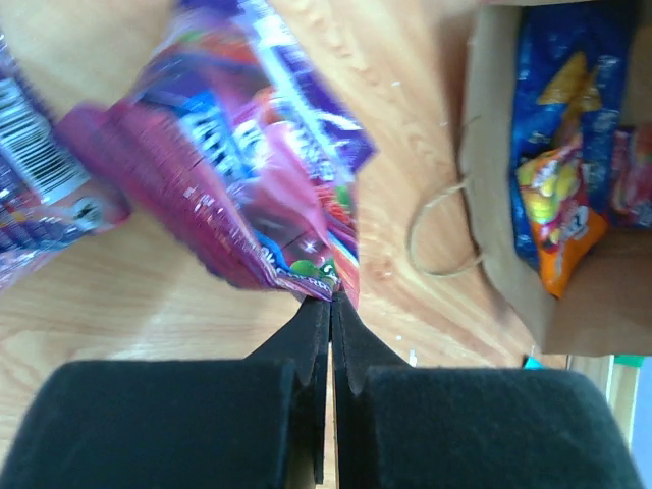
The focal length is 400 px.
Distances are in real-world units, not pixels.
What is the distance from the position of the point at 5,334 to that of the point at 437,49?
321 mm

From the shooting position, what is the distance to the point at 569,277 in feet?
1.474

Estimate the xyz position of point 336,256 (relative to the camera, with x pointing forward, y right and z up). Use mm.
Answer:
(132, 1, -3)

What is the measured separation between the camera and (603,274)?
1.432 ft

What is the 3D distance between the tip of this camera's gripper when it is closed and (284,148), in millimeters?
57

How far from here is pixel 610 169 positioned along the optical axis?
46.8 cm

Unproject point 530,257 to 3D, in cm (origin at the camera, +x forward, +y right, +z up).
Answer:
(40.9, 20.5, -0.9)

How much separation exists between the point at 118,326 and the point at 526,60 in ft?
1.398

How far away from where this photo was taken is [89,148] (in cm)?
11.5

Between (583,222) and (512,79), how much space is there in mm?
194

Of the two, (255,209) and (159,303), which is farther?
(159,303)

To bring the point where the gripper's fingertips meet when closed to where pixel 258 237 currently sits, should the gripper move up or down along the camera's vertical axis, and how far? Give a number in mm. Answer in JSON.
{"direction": "up", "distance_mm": 21}

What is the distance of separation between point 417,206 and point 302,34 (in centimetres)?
14.6

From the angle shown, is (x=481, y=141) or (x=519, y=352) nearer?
(x=481, y=141)

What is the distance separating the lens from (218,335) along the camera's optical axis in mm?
196

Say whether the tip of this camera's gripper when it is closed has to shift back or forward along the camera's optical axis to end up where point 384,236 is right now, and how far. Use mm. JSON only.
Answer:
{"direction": "forward", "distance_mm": 130}

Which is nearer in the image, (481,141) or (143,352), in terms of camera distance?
(143,352)

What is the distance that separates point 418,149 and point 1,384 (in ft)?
0.893

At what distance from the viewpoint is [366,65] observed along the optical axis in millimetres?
256

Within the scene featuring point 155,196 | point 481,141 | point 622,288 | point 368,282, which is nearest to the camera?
point 155,196

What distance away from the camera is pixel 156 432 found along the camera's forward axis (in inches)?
1.22

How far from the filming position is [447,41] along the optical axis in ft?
1.048

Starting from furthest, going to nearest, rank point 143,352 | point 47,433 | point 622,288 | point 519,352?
point 519,352 → point 622,288 → point 143,352 → point 47,433

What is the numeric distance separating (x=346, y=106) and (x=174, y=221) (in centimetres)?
16.5

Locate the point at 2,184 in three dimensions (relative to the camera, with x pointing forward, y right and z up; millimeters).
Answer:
(118, -99, 19)

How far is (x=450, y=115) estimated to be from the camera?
329mm

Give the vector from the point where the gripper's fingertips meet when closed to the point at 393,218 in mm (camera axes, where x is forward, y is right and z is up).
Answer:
(136, 45, 40)
